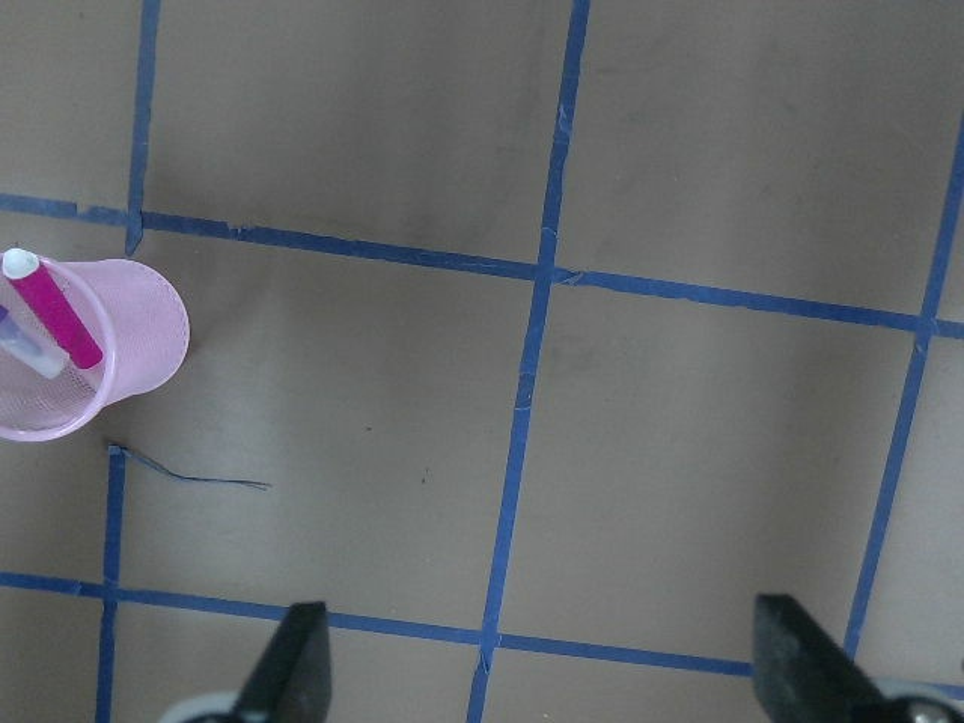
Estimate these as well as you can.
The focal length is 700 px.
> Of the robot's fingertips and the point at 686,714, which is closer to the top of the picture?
the robot's fingertips
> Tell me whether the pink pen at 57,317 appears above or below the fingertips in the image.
above
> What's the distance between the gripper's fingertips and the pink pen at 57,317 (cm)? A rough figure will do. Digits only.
29
